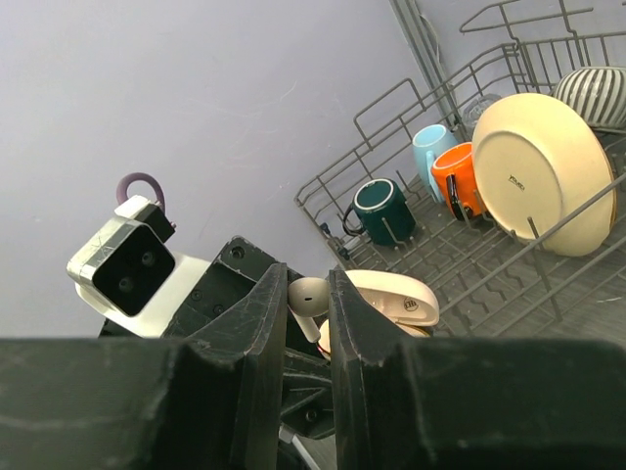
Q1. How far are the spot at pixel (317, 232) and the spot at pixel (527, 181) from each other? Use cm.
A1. 44.6 centimeters

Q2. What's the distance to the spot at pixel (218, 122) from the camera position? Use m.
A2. 0.651 meters

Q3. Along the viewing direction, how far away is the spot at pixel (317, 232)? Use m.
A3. 0.796 meters

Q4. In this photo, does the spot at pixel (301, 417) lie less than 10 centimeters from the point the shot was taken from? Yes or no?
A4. no

